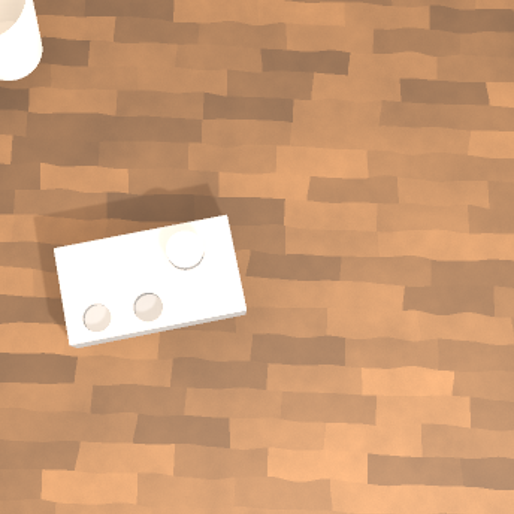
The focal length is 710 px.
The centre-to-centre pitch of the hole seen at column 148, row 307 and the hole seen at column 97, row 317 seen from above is 37 mm.
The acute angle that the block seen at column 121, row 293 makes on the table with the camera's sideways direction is 12°.
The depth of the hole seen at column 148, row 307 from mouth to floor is 9 mm.
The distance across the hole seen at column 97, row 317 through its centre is 20 mm.
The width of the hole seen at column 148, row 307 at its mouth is 21 mm.
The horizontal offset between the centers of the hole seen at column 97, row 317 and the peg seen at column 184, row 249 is 80 mm.
